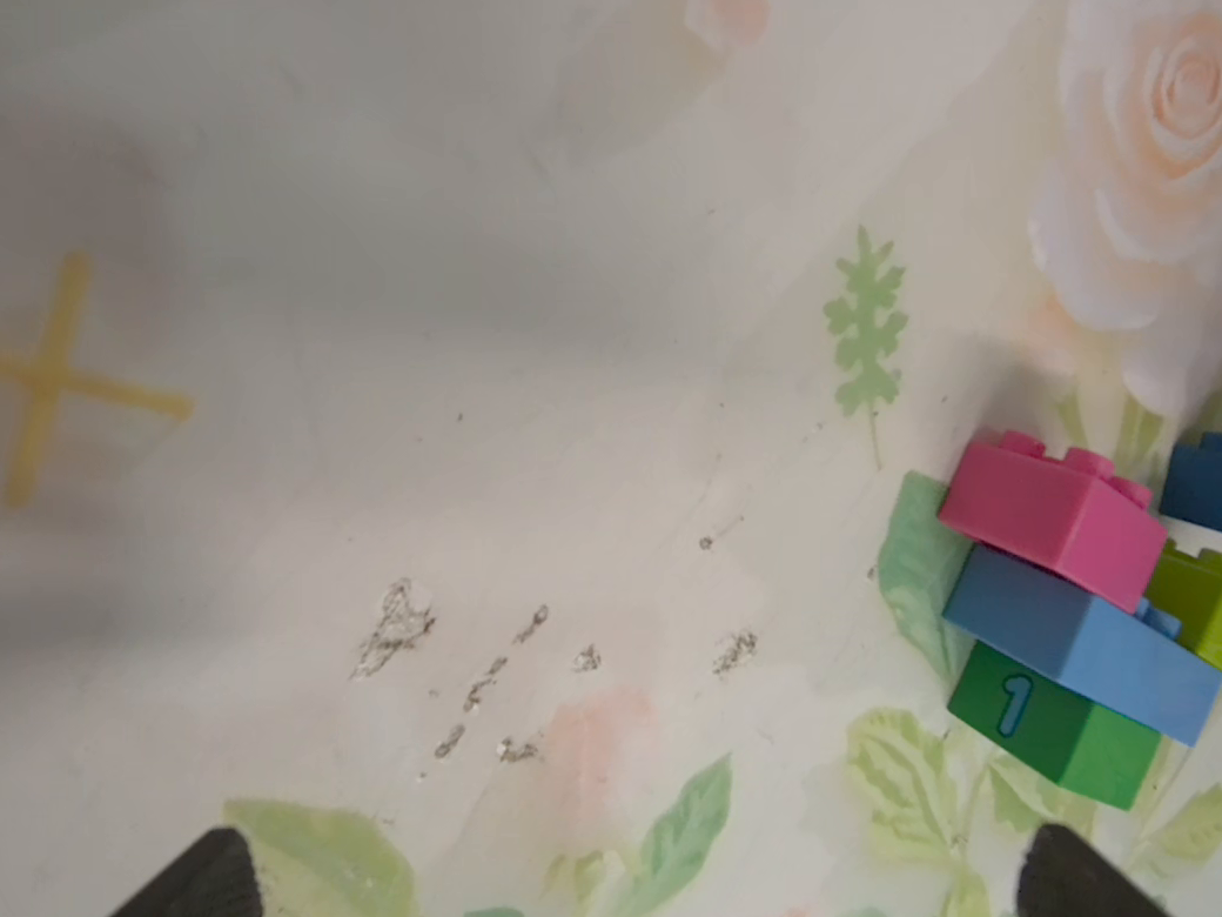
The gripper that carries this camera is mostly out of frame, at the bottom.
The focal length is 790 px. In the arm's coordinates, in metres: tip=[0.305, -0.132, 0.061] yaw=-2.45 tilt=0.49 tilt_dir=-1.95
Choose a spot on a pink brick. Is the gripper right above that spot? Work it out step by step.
Pink brick: pixel (1049, 517)
Going straight down, the gripper lands at: (518, 659)
Error right in the picture ≈ 0.106 m
Error up in the picture ≈ 0.016 m
Picture right, in the arm's axes = (cos(yaw), sin(yaw)) = (cos(-2.45), sin(-2.45)) = (-0.770, -0.638)
Picture up, in the arm's axes = (-sin(yaw), cos(yaw)) = (0.638, -0.770)
Move = error right × picture right + error up × picture up = 0.106 × (-0.770, -0.638) + 0.016 × (0.638, -0.770) = (-0.071, -0.080) m
Target = tip + move = (0.305, -0.132) + (-0.071, -0.080) = (0.234, -0.212) m
Length of the move = √((-0.071)² + (-0.080)²) = 0.107 m
Lined up (within 0.02 m)? 0.107 ≥ 0.02, so no
